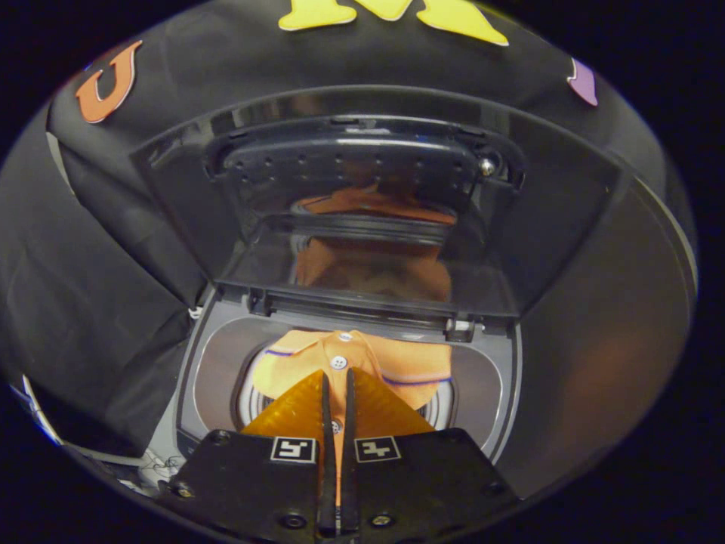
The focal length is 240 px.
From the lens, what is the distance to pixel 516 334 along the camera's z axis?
0.21m

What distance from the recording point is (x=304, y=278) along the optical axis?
8.50 inches

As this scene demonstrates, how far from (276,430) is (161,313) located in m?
1.09

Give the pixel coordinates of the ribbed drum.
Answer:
(440,412)

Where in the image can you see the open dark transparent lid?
(372, 181)

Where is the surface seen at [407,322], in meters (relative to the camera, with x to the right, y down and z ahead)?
(0.044, 0.056, 0.230)

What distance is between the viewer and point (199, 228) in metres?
0.18

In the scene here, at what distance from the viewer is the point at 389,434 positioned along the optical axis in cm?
7.2

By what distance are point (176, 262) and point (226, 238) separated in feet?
2.63

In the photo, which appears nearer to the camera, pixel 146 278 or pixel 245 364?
pixel 245 364

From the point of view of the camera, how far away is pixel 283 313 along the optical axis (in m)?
0.24

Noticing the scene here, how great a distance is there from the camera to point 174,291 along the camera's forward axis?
2.619ft

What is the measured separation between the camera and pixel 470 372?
0.699 feet

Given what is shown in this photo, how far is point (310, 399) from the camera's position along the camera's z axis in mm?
99

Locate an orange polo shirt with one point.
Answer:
(387, 362)

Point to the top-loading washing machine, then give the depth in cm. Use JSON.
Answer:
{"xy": [211, 378], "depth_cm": 21.6}

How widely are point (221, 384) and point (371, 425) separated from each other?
0.24 metres

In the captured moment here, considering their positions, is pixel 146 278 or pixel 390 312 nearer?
pixel 390 312

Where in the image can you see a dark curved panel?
(606, 325)

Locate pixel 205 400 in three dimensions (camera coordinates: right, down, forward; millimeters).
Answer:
(-174, 169, 194)

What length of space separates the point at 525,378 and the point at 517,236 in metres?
0.17

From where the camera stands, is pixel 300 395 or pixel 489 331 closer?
pixel 300 395
